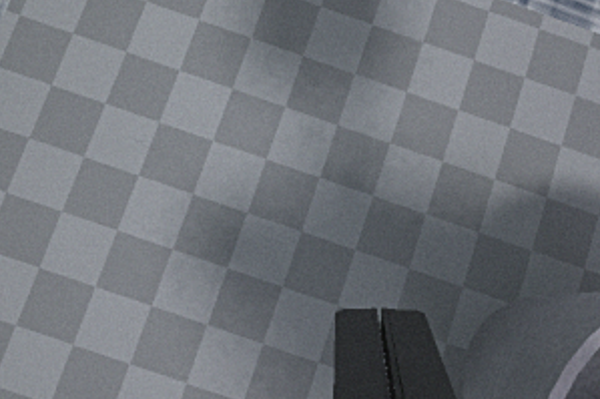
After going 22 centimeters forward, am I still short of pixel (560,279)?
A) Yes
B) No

B

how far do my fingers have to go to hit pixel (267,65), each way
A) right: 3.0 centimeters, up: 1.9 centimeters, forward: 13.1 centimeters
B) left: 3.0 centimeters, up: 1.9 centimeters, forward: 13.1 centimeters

B

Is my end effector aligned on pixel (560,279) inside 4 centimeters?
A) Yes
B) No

B

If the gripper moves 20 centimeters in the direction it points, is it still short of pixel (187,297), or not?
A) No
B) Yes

A

